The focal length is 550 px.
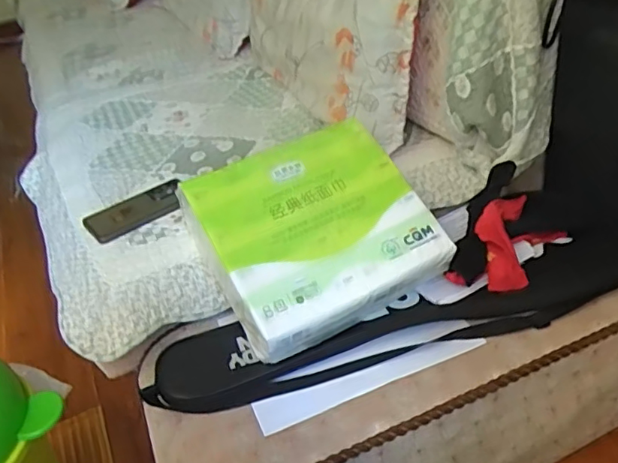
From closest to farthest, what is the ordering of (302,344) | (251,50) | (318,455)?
(318,455), (302,344), (251,50)

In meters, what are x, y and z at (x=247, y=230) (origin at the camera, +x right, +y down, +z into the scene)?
(-0.079, -0.001, 0.711)

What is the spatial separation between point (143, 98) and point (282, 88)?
315 mm

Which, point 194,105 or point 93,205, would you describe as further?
point 194,105

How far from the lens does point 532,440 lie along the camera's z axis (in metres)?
0.79

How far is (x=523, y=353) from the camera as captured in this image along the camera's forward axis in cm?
67.9

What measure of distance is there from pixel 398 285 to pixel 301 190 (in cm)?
17.9

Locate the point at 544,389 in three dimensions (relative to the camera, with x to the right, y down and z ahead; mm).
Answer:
(310, 208, 723)

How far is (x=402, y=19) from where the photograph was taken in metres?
0.82

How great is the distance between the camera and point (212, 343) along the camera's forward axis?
0.73 metres

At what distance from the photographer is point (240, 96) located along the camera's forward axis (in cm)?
126.9

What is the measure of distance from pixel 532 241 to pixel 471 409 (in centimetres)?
29.6

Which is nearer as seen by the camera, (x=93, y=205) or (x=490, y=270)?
(x=490, y=270)

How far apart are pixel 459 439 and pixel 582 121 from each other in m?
0.53

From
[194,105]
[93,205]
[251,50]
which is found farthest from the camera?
[251,50]

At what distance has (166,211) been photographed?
847 mm

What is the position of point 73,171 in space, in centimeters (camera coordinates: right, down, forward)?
(-44.9, -11.5, 106.1)

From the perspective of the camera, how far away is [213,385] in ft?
2.22

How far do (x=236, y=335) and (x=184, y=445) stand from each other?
15.3cm

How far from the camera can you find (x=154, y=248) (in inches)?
30.88

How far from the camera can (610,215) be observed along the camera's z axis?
82.4 cm

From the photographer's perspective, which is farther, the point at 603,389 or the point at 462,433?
the point at 603,389

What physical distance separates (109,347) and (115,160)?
435 millimetres
